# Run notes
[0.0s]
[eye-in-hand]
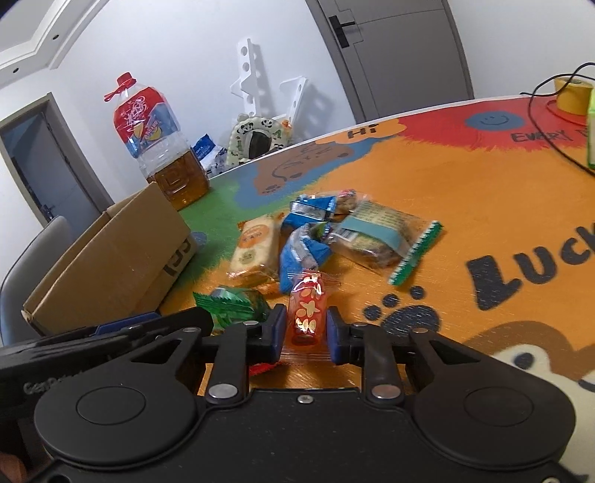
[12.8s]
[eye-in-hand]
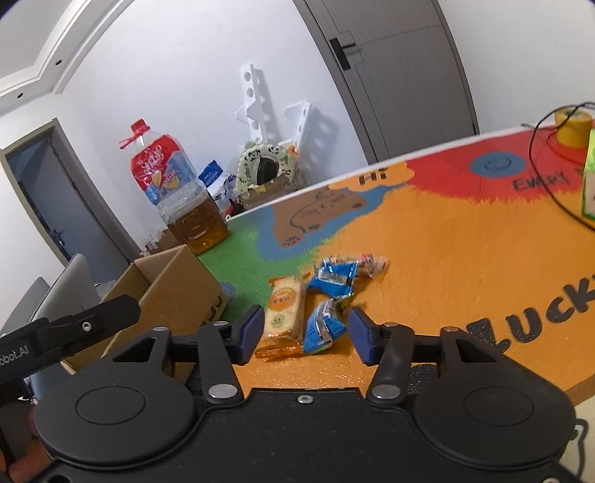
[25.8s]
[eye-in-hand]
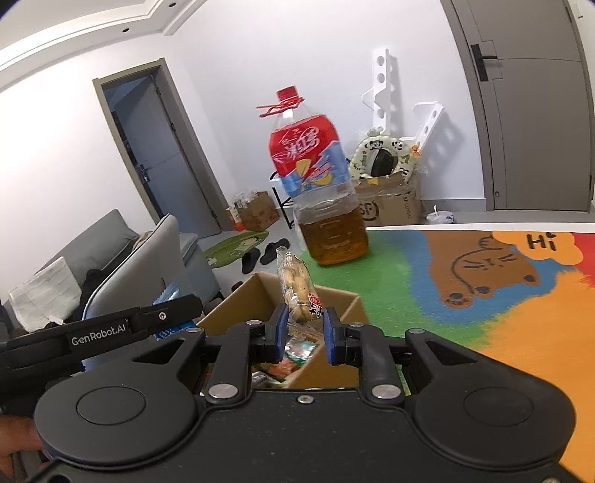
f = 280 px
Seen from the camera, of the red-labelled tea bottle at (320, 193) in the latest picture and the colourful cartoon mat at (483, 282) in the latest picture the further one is the red-labelled tea bottle.
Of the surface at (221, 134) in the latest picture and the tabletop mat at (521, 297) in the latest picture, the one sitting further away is the surface at (221, 134) in the latest picture.
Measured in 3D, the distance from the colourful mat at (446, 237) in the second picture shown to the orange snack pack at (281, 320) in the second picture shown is 195 millimeters.
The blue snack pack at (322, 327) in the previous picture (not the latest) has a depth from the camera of 226 millimeters.
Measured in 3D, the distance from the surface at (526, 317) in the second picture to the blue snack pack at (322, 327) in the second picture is 172 millimeters.
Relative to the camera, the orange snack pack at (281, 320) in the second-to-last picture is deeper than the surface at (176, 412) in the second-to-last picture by 209 millimeters.
